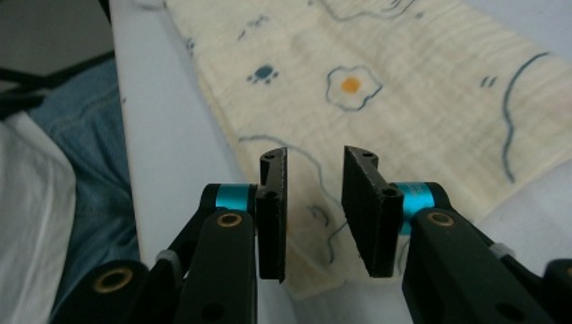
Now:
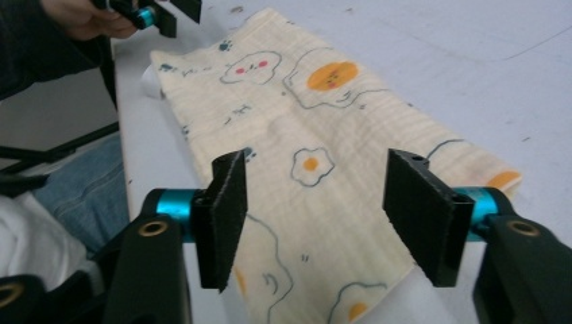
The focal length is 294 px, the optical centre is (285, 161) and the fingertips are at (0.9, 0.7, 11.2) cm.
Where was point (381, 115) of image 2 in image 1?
[446, 24]
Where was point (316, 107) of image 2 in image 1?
[353, 18]
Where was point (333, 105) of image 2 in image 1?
[377, 16]
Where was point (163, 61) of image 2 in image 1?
out of view
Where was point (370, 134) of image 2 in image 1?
[432, 48]
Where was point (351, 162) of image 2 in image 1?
[407, 82]
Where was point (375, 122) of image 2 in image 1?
[439, 32]
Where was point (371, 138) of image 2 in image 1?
[434, 52]
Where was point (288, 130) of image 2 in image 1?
[317, 46]
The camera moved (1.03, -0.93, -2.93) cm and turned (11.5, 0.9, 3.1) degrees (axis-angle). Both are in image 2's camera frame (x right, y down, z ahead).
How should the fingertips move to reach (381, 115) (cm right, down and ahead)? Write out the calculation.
Match in image 1: (446, 24)
Lens distortion: small
Without the rotation = (446, 24) rotated by (-11.5, -0.9, -3.1) degrees = (424, 84)
Parallax in x = 424 - 381 = 43 px
Pixels from centre = 424 - 285 = 139 px
Depth = (focal length * move right - pixels from centre * move ahead) / parallax = (294 * 1.03 - 139 * (-2.93)) / 43 = (302.82 - (-407.27)) / 43 = 710.09 / 43 = 16.5 cm
Right of the camera = (x - centre x) * depth / focal length = (381 - 285) * 16.5 / 294 = 5.4 cm
Down from the camera = (y - centre y) * depth / focal length = (115 - 161) * 16.5 / 294 = -2.6 cm
From the fingertips = (right, down, depth) - fingertips = (5.4, -2.6, 16.5) - (0.9, 0.7, 11.2) = (4.5, -3.3, 5.3) cm
Would the fingertips close on that exact spot? no
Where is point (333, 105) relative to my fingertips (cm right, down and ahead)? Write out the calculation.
Match in image 1: (377, 16)
Lens distortion: small
Without the rotation = (377, 16) rotated by (-11.5, -0.9, -3.1) degrees = (360, 80)
Parallax in x = 360 - 333 = 27 px
Pixels from centre = 360 - 285 = 75 px
Depth = (focal length * move right - pixels from centre * move ahead) / parallax = (294 * 1.03 - 75 * (-2.93)) / 27 = (302.82 - (-219.75)) / 27 = 522.57 / 27 = 19.4 cm
Right of the camera = (x - centre x) * depth / focal length = (333 - 285) * 19.4 / 294 = 3.2 cm
Down from the camera = (y - centre y) * depth / focal length = (105 - 161) * 19.4 / 294 = -3.7 cm
From the fingertips = (right, down, depth) - fingertips = (3.2, -3.7, 19.4) - (0.9, 0.7, 11.2) = (2.3, -4.4, 8.2) cm
Would the fingertips close on that exact spot? no
